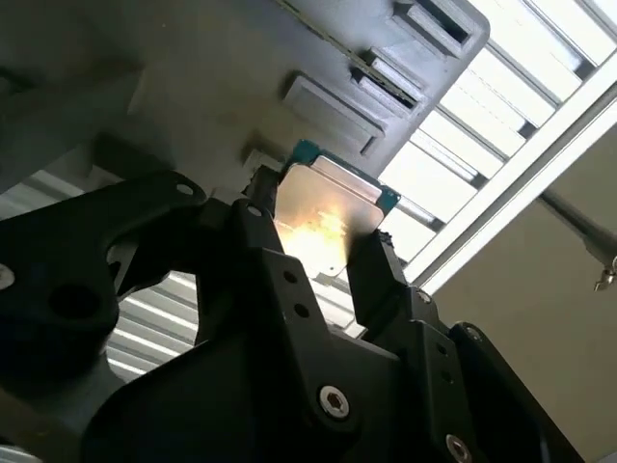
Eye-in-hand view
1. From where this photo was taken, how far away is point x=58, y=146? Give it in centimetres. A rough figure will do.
Roughly 14 cm.
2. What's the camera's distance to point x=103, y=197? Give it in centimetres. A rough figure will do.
Roughly 9 cm.
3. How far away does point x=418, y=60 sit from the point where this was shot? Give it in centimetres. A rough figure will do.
Roughly 20 cm.
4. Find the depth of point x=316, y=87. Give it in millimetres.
Roughly 201 mm.
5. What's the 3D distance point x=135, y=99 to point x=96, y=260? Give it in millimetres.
Roughly 170 mm.
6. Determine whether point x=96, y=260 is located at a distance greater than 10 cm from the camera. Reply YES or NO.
NO.
